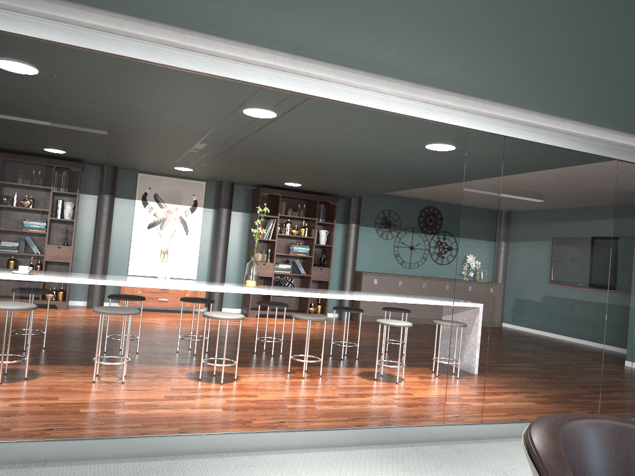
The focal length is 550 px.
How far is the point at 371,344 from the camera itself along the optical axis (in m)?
6.71

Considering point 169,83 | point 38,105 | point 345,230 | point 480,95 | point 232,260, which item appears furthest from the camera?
point 345,230

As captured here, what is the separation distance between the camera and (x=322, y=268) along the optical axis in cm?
877

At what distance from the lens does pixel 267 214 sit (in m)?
8.87

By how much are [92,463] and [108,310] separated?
1522 mm

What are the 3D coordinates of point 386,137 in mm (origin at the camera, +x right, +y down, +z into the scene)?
(560, -816, 4450)

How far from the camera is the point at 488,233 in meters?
3.40

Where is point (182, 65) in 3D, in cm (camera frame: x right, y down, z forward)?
(-66, -84, 267)

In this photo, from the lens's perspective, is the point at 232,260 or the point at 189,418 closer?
the point at 189,418

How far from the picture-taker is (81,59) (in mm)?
2527

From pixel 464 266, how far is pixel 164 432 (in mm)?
1970

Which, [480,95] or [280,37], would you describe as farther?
[480,95]

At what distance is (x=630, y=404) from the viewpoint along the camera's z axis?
386cm

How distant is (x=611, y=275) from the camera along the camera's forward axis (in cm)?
379

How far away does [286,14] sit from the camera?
2.32 m

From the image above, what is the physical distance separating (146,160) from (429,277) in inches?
205

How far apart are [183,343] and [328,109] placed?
3.10 meters

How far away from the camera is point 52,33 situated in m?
2.46

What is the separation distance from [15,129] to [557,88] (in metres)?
2.68

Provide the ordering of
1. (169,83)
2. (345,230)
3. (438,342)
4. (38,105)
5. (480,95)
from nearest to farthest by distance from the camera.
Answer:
(38,105)
(480,95)
(169,83)
(438,342)
(345,230)

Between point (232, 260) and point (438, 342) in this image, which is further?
point (232, 260)

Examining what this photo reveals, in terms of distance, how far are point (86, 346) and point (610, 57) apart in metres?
4.67

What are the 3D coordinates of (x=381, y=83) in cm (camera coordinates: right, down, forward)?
(35, -84, 300)
